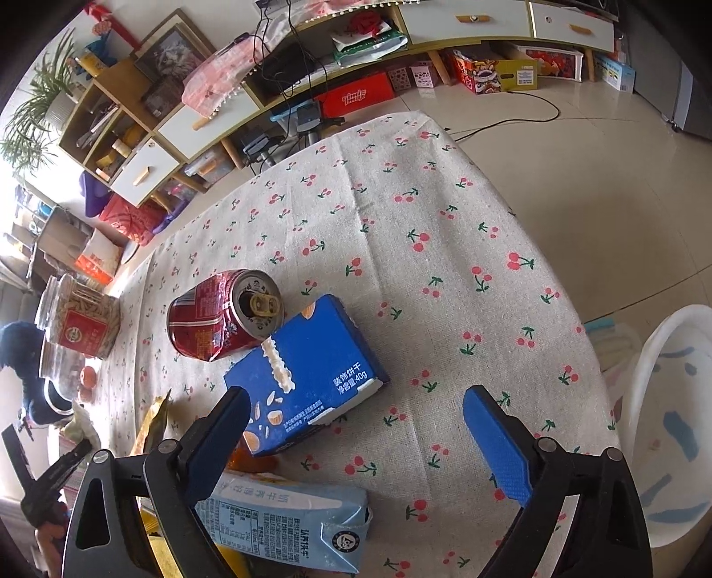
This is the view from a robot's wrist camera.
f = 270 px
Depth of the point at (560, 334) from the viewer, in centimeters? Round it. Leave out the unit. 12
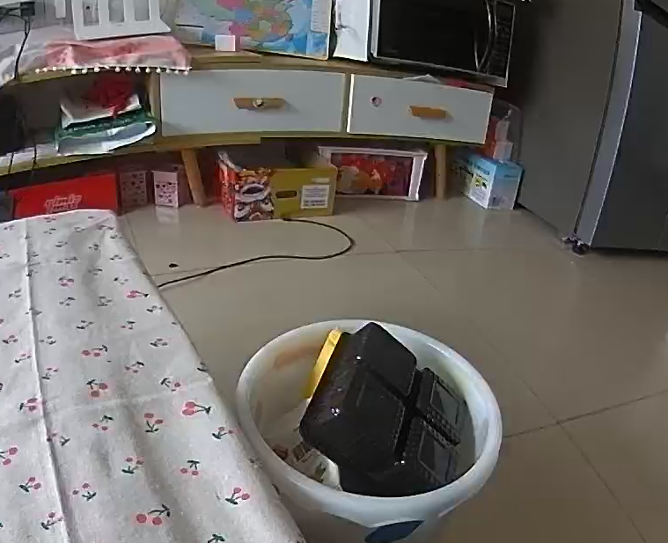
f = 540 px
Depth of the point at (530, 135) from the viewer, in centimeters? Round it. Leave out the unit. 166
